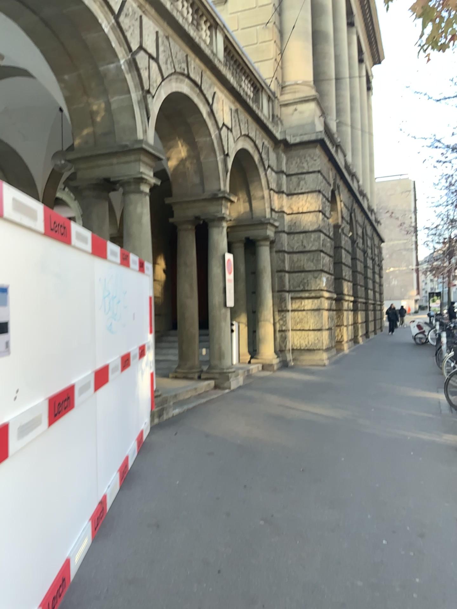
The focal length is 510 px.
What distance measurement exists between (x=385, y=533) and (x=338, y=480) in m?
0.96

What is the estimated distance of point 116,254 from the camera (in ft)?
15.5

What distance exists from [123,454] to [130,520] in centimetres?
113

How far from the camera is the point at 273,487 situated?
14.0 feet

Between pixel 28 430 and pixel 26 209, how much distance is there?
3.29 feet

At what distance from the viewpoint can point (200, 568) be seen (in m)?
3.01

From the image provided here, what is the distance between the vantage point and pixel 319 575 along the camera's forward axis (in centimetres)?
294

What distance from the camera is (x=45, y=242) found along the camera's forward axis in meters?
2.57

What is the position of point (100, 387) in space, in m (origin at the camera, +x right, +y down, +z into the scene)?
(-0.95, 0.67, 3.78)

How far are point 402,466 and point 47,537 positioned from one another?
132 inches

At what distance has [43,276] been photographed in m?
2.51

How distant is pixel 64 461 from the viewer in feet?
9.45

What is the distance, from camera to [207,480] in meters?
4.43

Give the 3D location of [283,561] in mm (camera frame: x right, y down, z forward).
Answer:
(338, 1601, 3092)

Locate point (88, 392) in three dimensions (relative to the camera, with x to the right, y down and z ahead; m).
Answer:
(-0.94, 0.64, 3.44)

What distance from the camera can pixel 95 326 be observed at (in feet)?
11.9
